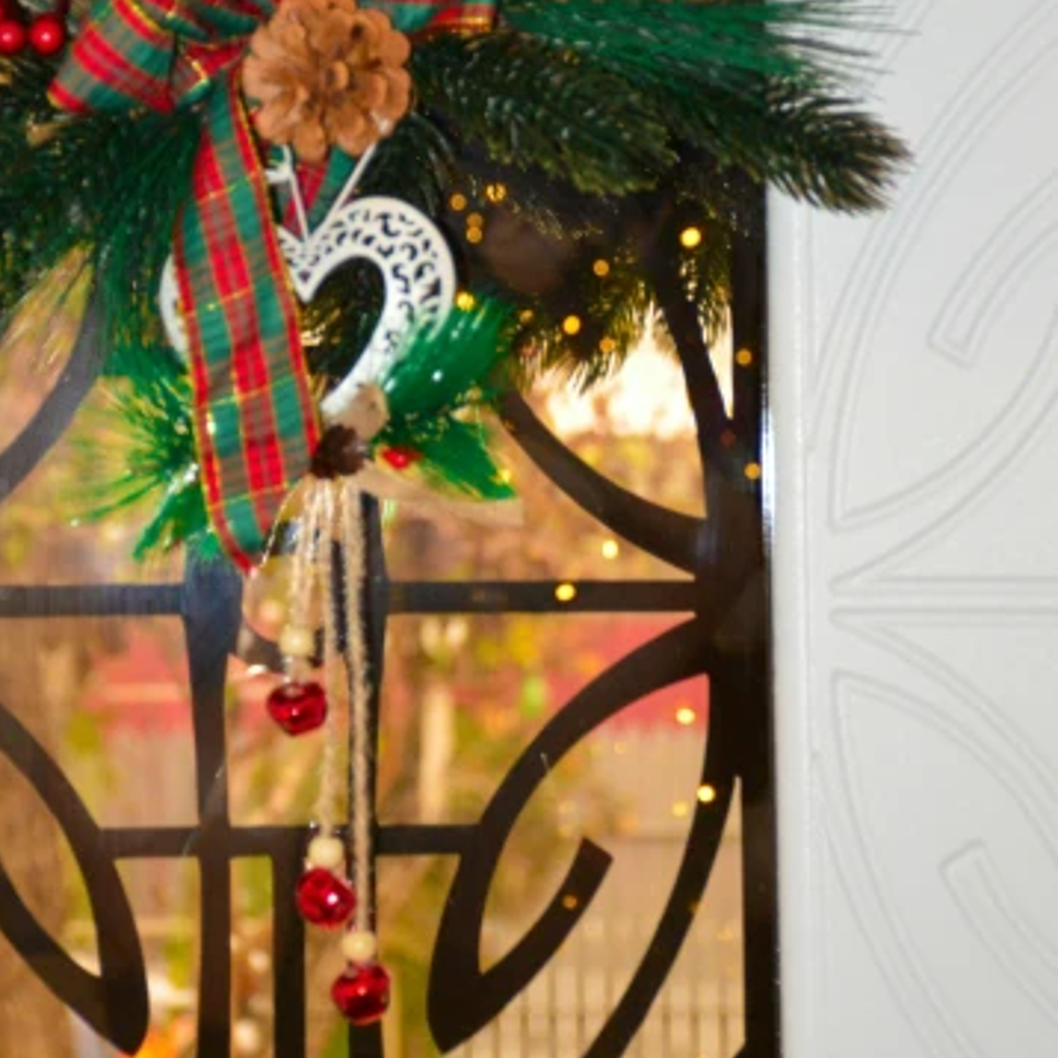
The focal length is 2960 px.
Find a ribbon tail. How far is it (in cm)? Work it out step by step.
Location: (240, 338)
Edge pixels: (223, 78), (258, 562)
Size in pixels = sqrt((258 - 223)^2 + (562 - 78)^2) = 485 px
Physical size ≈ 16.4 cm
Depth = focal length * physical size / size in pixels = 2960 * 16.4 / 485 = 100.1 cm
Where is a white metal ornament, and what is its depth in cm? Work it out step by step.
Location: (329, 252)
Edge pixels: (164, 323), (450, 261)
Size in pixels = sqrt((450 - 164)^2 + (323 - 261)^2) = 293 px
Physical size ≈ 10.2 cm
Depth = focal length * physical size / size in pixels = 2960 * 10.2 / 293 = 103.0 cm
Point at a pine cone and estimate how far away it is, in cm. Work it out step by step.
Location: (326, 75)
Edge pixels: (243, 90), (406, 60)
Size in pixels = sqrt((406 - 243)^2 + (90 - 60)^2) = 166 px
Physical size ≈ 5.6 cm
Depth = focal length * physical size / size in pixels = 2960 * 5.6 / 166 = 99.9 cm
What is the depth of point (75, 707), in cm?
115.5
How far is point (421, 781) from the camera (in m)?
1.155
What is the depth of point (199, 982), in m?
1.149
